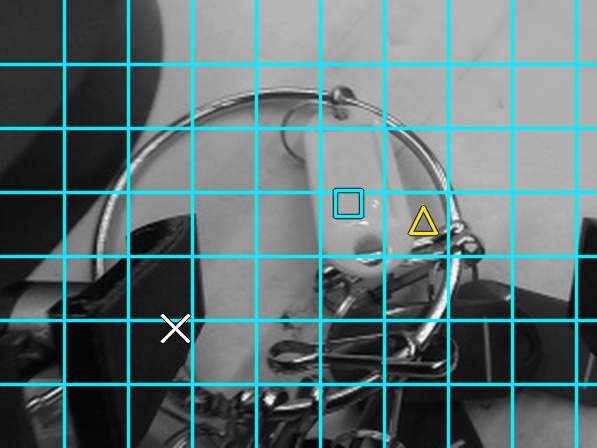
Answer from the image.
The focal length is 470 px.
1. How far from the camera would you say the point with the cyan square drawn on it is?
4.2 inches
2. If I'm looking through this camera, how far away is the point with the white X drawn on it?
3.3 inches
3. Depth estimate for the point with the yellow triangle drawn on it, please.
4.8 inches
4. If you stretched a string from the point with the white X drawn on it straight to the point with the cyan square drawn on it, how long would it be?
1.8 inches
